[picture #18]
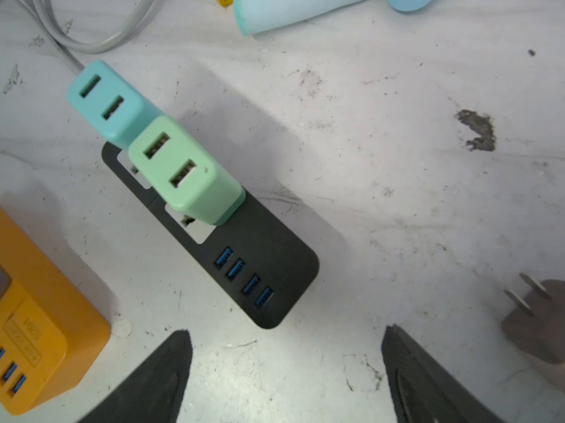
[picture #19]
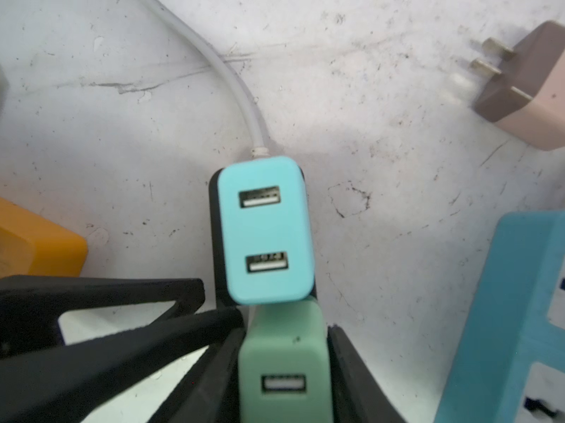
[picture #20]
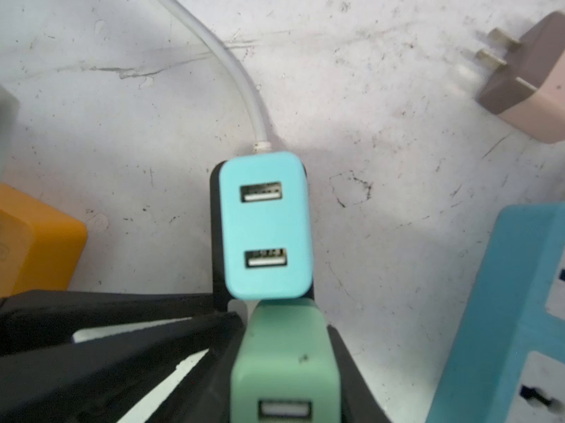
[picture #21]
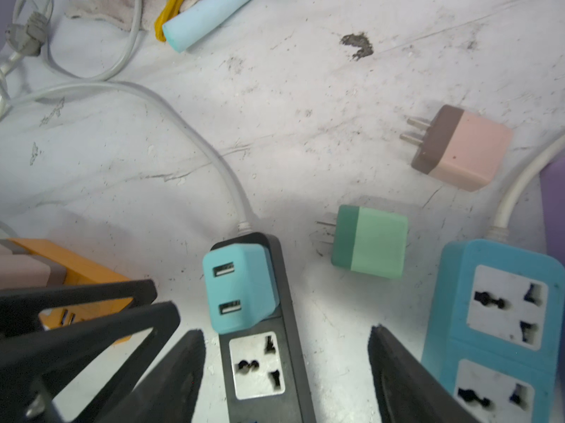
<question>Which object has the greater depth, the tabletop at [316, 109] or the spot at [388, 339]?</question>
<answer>tabletop at [316, 109]</answer>
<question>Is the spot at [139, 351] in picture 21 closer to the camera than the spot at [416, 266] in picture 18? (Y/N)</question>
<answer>Y</answer>
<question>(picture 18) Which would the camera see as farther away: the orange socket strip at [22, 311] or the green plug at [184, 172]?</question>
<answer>orange socket strip</answer>
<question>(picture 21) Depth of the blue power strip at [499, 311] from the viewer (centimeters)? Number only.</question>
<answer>13.1</answer>
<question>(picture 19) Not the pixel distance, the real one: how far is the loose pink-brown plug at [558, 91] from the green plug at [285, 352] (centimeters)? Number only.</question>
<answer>16.0</answer>
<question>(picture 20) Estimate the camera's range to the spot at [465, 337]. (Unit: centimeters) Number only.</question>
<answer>12.6</answer>
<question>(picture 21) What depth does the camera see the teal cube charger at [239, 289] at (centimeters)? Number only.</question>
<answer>12.4</answer>
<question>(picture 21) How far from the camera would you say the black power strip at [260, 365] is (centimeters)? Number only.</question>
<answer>15.8</answer>
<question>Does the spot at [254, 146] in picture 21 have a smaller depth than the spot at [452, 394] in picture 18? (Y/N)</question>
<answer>N</answer>
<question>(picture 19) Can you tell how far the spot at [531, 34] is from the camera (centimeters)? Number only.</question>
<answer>11.8</answer>
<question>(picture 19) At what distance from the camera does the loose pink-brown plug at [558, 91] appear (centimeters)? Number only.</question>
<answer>10.8</answer>
